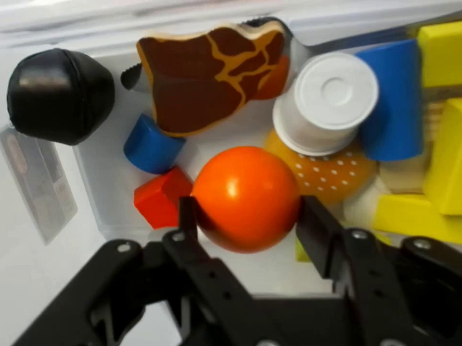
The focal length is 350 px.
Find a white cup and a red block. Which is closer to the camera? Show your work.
White cup: at (335, 91), depth ~ 16.4 cm
Red block: at (159, 199), depth ~ 23.4 cm
Comparison: 16.4 < 23.4
Closer to the camera: white cup
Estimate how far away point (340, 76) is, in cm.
16.3
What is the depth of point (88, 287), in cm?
9.8
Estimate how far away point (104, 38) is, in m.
0.223
